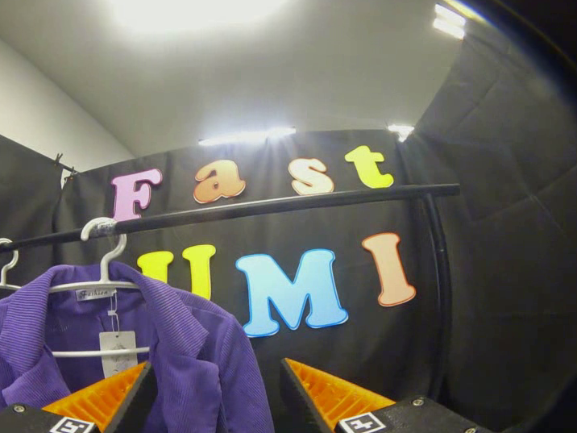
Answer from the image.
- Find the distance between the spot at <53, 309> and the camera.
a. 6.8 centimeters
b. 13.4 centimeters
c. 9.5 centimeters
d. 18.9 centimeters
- d. 18.9 centimeters
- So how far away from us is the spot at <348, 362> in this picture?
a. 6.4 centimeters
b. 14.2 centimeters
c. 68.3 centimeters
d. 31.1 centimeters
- c. 68.3 centimeters
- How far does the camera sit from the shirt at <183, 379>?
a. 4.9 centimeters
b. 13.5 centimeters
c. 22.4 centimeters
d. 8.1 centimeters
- c. 22.4 centimeters
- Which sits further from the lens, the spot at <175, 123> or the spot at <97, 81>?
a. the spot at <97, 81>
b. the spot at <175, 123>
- b. the spot at <175, 123>
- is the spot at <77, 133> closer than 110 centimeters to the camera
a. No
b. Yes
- a. No
